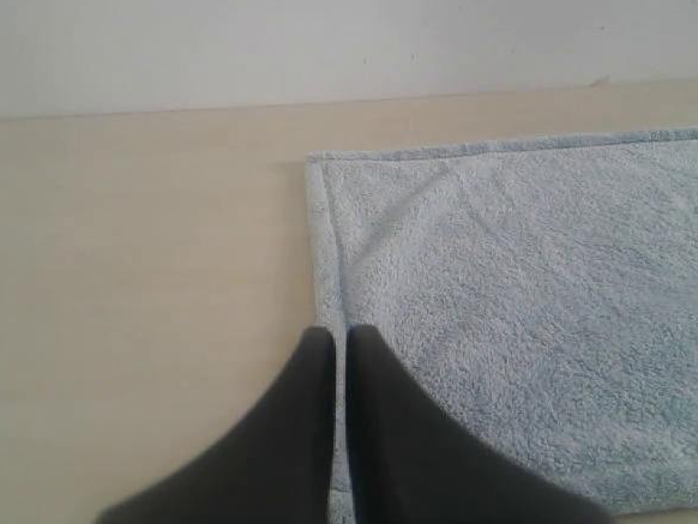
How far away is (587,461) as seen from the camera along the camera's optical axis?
301 millimetres

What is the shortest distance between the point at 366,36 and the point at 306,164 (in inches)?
6.91

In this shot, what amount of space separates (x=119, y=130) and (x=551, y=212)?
443 millimetres

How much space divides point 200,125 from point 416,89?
0.791 ft

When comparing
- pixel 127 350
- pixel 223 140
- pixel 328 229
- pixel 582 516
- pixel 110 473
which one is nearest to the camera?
pixel 582 516

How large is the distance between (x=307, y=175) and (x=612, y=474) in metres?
0.34

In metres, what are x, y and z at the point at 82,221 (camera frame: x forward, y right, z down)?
(0.483, -0.219, -0.034)

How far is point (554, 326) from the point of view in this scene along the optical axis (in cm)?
36.9

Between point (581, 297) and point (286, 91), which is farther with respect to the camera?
point (286, 91)

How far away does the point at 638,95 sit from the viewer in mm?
648

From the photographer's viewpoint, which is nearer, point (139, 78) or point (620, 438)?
point (620, 438)

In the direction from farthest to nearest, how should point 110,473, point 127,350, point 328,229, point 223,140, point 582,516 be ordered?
point 223,140, point 328,229, point 127,350, point 110,473, point 582,516

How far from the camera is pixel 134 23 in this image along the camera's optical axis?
0.60 metres

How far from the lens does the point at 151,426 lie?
1.064ft

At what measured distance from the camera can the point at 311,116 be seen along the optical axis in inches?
24.90

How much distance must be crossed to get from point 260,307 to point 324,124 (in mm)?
286

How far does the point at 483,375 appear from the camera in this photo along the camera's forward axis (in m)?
0.34

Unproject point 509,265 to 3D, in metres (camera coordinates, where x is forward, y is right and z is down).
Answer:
(0.415, 0.112, 0.002)

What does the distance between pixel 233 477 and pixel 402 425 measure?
2.4 cm

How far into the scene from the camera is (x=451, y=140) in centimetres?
57.4

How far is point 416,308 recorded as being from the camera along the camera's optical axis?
38.4 cm

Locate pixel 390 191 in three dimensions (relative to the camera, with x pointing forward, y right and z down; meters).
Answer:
(0.498, 0.035, -0.060)

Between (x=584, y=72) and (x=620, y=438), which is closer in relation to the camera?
(x=620, y=438)
